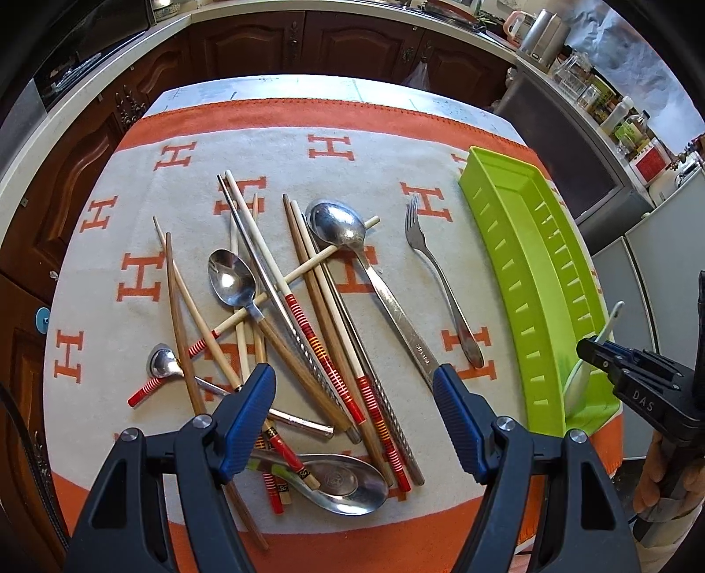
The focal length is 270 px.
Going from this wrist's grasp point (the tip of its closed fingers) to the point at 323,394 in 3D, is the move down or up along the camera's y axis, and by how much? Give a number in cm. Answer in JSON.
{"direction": "down", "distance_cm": 2.2}

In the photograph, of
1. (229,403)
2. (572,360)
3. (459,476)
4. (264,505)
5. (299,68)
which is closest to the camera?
(229,403)

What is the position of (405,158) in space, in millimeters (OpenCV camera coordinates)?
(60, -154, 265)

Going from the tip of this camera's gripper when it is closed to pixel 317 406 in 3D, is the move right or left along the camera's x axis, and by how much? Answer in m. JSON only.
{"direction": "left", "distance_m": 0.021}

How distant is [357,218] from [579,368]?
0.244 m

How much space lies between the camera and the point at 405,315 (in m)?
0.193

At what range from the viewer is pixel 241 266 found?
17.7 centimetres

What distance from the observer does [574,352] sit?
21.5 centimetres

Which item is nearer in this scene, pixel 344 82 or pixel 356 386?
pixel 356 386

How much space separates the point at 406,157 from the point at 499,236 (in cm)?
13.4

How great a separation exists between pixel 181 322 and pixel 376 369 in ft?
0.454

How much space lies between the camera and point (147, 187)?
0.200m

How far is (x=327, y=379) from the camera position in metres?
0.162

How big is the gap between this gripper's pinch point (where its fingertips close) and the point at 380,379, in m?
0.055

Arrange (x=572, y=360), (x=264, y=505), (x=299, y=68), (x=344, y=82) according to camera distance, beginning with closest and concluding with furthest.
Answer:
(x=264, y=505)
(x=572, y=360)
(x=344, y=82)
(x=299, y=68)

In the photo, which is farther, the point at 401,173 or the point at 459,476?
the point at 401,173

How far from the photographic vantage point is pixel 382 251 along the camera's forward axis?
21.4 centimetres

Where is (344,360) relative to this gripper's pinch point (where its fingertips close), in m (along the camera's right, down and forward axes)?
(-0.004, 0.006, 0.046)

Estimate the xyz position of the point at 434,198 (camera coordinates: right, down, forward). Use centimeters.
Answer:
(8.3, -10.1, 24.9)

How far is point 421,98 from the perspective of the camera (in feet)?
1.139

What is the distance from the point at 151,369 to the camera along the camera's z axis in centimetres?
14.7

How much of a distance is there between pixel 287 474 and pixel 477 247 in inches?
9.63

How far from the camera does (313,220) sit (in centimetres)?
20.7

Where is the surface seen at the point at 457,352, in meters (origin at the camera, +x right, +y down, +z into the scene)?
(0.082, 0.041, 0.195)

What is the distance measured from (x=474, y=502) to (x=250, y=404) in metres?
0.192

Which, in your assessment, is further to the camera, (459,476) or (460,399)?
(459,476)

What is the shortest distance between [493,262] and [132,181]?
1.249ft
